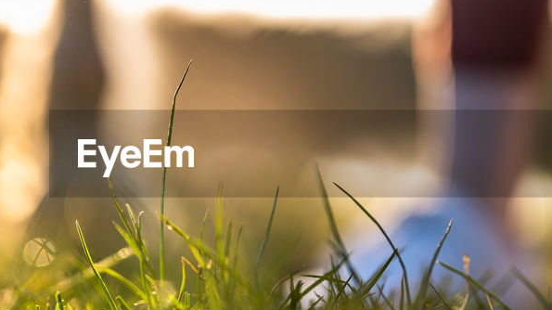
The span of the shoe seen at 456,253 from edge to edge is 83 mm.
